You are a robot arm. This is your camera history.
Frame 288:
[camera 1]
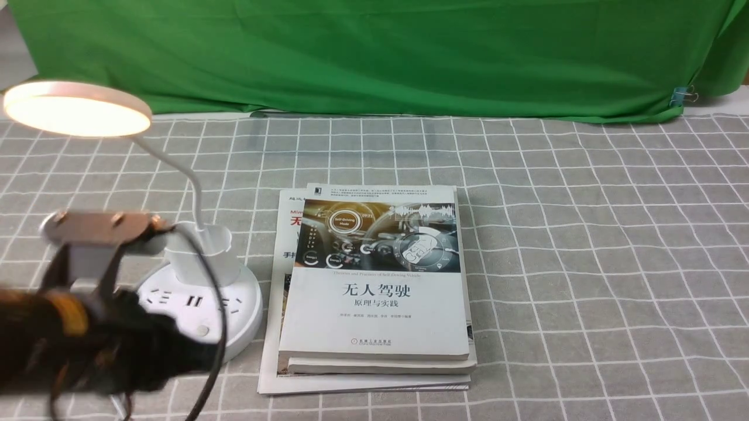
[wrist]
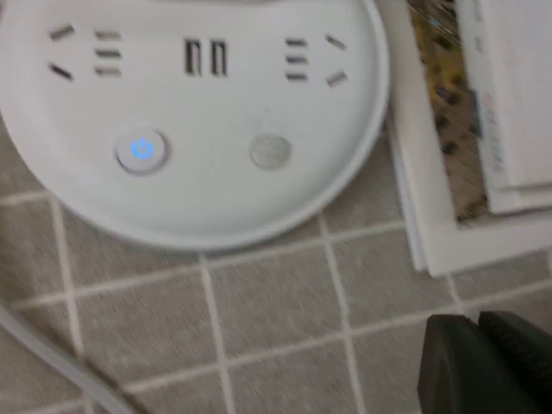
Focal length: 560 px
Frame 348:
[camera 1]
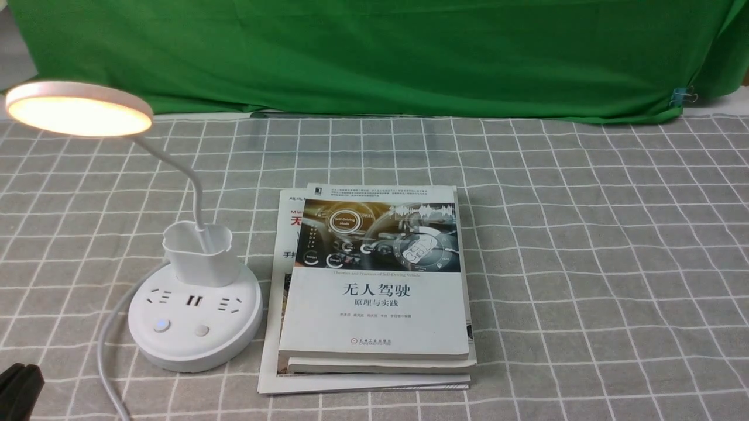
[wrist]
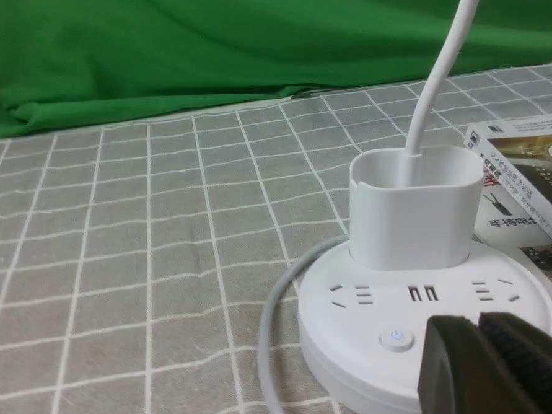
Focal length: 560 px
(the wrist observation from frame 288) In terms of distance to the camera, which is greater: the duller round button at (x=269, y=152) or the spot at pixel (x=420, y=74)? The spot at pixel (x=420, y=74) is deeper.
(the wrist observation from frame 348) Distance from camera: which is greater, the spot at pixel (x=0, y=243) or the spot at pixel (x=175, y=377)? The spot at pixel (x=0, y=243) sits farther back.
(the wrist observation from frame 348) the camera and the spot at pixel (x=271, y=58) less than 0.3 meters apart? no
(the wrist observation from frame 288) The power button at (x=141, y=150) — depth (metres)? The power button at (x=141, y=150) sits about 0.177 meters away.
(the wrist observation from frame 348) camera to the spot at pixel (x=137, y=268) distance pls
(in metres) Around 0.376 meters.
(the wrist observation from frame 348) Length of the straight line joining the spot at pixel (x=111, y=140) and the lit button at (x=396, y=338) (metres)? approx 0.381 meters
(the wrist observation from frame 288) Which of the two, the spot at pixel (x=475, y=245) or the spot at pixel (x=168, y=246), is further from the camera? That's the spot at pixel (x=475, y=245).
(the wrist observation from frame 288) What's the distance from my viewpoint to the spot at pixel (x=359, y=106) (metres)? The spot at pixel (x=359, y=106) sits about 0.199 meters away.
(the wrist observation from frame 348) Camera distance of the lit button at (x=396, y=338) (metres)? Looks like 0.270 meters.
